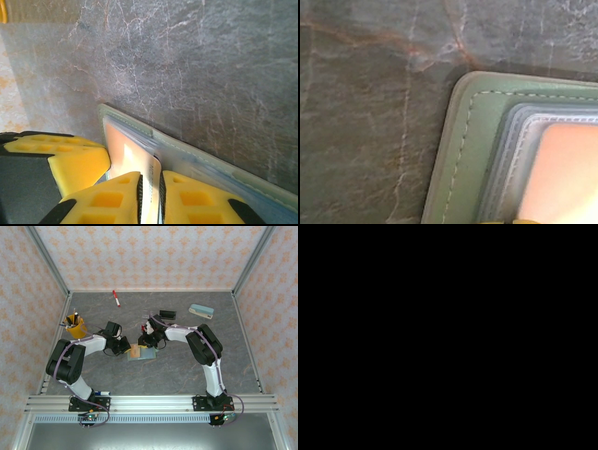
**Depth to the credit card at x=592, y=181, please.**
4.2 inches

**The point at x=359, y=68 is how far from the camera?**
2.8 inches

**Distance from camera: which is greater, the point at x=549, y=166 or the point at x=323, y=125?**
the point at x=549, y=166

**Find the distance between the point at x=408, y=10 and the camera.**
2.8 inches

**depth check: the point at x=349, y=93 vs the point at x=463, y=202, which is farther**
the point at x=463, y=202

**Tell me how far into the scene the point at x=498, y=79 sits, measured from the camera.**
3.3 inches

